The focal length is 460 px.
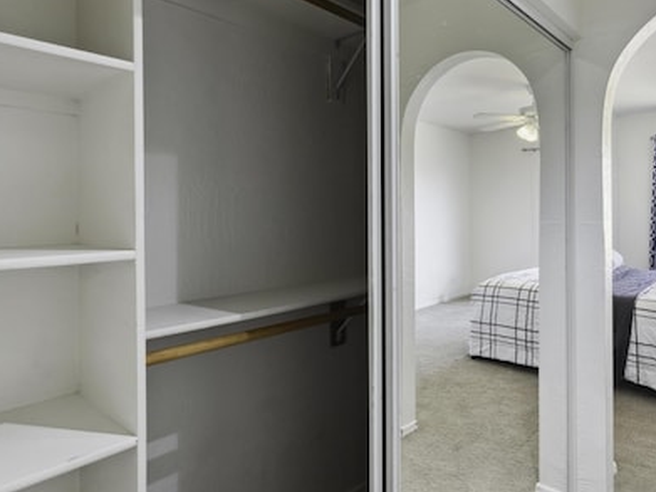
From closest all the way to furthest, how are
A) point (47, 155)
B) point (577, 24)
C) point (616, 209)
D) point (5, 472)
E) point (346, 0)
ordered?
point (5, 472) → point (47, 155) → point (346, 0) → point (577, 24) → point (616, 209)

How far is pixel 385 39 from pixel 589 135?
1186 mm

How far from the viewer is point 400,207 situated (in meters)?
1.14

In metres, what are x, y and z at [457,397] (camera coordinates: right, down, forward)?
(0.44, 0.50, 1.56)

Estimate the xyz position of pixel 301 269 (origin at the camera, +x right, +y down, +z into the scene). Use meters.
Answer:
(-0.08, 0.07, 1.56)

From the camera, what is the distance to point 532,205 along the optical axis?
1819 millimetres

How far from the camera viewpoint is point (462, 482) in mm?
1525

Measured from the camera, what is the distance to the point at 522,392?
74.3 inches

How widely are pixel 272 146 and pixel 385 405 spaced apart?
84 cm

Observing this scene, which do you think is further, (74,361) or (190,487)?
(190,487)

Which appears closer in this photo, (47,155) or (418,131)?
(47,155)

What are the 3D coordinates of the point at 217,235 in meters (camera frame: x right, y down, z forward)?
(-0.31, -0.04, 1.37)

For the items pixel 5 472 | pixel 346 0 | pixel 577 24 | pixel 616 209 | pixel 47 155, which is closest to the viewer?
pixel 5 472

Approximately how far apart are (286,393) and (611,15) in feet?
6.33

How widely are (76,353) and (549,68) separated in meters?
1.89

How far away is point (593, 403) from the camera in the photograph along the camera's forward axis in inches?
73.8

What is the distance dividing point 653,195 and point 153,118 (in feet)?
19.1

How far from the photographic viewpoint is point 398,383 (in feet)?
3.80

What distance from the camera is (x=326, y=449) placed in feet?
5.58

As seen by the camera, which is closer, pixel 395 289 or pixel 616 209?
pixel 395 289

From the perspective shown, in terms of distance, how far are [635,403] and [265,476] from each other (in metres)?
2.72

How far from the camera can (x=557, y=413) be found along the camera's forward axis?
1.92 m

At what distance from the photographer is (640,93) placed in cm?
430
